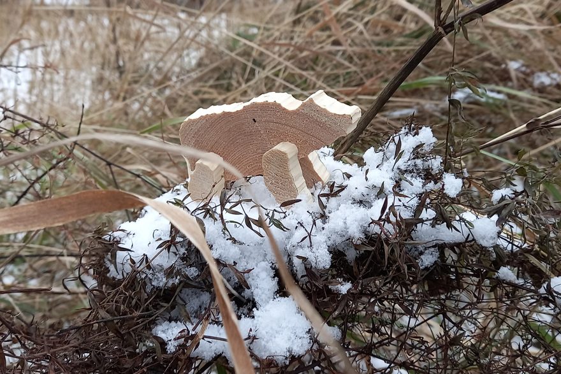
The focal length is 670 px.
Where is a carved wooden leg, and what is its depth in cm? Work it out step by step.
Position in the image: (284, 173)
Endpoints: (275, 146), (292, 199)
Apparent span = sqrt((292 - 275)**2 + (199 - 146)**2) = 56 px
Physical span ~ 3.2 cm
Distance from the camera = focal length * physical span / apparent span = 670 * 3.2 / 56 = 38.3 cm
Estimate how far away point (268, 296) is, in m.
0.363
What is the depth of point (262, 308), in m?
0.359
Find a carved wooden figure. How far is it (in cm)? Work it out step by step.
Position in the image: (266, 136)
Endpoints: (183, 144), (354, 127)
Apparent span = sqrt((354 - 183)**2 + (144 - 127)**2) = 172 px
Physical span ~ 10.0 cm
Distance from the camera = focal length * physical span / apparent span = 670 * 10.0 / 172 = 39.0 cm
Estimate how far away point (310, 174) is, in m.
0.402
